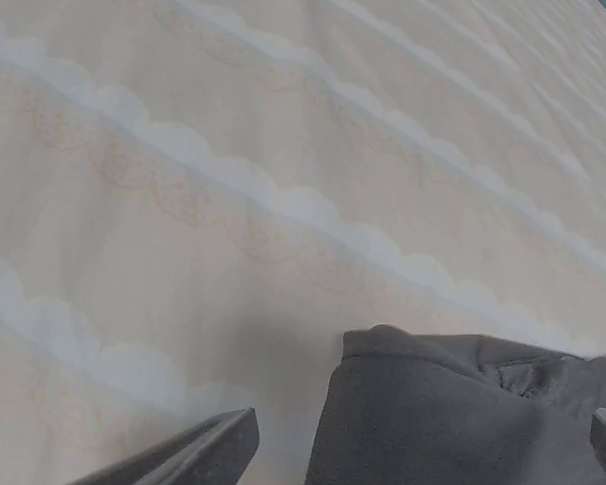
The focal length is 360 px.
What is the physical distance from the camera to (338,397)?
0.108 meters

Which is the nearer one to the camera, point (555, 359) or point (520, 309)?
point (555, 359)

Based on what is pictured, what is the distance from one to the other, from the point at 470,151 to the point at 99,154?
0.591 feet

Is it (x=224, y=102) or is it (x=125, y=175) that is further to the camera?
(x=224, y=102)

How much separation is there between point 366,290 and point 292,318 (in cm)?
3.1

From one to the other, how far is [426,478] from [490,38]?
0.332 m

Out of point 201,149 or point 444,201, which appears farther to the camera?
point 444,201

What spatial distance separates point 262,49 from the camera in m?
0.171

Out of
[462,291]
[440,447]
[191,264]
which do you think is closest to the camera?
[440,447]

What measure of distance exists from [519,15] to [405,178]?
1.132ft

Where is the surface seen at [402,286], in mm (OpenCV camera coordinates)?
(39, 18, 142)

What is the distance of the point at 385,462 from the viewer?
93 mm

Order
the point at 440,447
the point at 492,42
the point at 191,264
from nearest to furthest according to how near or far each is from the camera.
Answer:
the point at 440,447
the point at 191,264
the point at 492,42

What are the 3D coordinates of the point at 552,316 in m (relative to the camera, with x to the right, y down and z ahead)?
(0.130, 0.041, 0.160)

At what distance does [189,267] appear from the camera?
0.406 ft

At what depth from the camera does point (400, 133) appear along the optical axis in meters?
0.177

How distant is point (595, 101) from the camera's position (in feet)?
1.023

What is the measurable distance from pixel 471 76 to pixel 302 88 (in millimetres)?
138

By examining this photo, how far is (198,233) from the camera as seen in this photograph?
129 millimetres

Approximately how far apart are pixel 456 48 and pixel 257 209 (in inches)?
8.18

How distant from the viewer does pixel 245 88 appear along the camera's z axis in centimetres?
15.9

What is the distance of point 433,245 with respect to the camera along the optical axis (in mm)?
155

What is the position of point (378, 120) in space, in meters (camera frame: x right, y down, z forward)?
(0.036, -0.062, 0.176)
